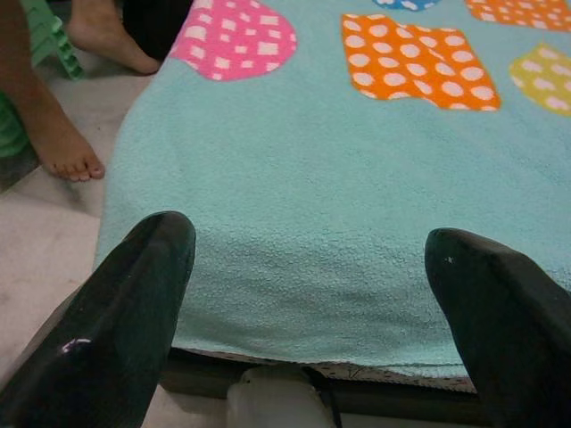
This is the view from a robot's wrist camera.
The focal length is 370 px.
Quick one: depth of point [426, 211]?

22.1 cm

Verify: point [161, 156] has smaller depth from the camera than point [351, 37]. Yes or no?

Yes

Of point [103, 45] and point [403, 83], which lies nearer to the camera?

Point [403, 83]

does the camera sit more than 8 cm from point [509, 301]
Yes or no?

No

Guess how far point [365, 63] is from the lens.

32.2 cm

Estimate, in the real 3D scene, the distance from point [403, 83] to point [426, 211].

14.1 cm

